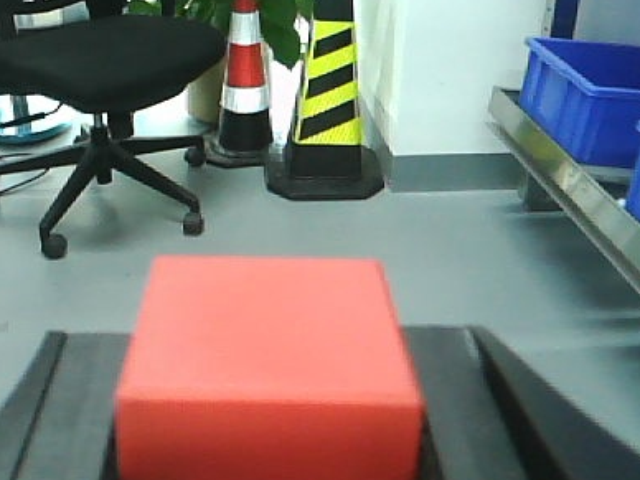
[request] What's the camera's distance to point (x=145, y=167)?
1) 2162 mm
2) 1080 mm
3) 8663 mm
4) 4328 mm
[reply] 1
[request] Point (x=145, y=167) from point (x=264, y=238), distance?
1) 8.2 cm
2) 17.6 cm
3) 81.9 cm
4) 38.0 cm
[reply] 4
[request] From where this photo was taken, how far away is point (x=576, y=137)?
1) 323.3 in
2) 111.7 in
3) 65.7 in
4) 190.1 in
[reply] 3
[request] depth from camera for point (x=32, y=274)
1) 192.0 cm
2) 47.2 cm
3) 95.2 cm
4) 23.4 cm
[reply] 1
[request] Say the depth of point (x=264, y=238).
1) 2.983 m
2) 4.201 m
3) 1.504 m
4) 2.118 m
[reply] 4
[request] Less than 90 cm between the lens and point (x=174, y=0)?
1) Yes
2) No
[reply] 2
